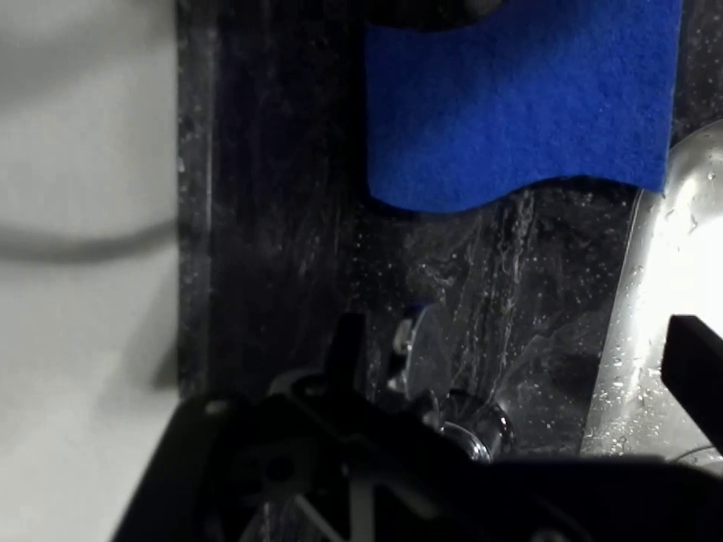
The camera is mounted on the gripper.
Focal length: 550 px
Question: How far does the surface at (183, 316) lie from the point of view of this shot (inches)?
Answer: About 6.8 inches.

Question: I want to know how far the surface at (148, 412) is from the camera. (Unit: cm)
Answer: About 17.1 centimeters.

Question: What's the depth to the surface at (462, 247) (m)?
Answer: About 0.238 meters.

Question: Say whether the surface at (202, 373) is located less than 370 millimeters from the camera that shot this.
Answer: Yes.

